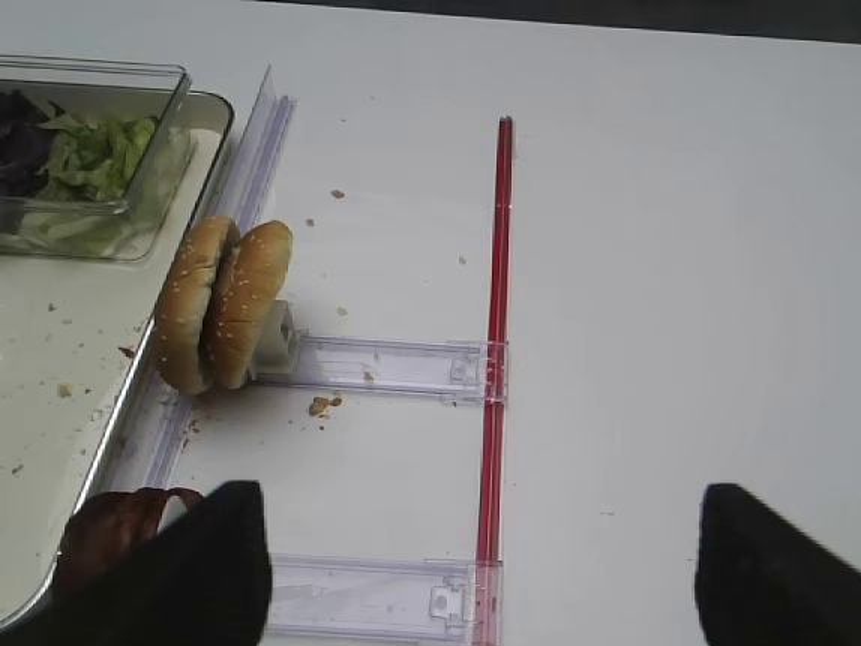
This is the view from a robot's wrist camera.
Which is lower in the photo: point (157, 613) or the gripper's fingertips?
point (157, 613)
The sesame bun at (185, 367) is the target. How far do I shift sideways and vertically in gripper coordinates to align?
13.7 centimeters left, 6.5 centimeters down
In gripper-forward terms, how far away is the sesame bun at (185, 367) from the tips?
21.5 centimeters
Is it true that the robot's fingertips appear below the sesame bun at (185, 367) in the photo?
yes
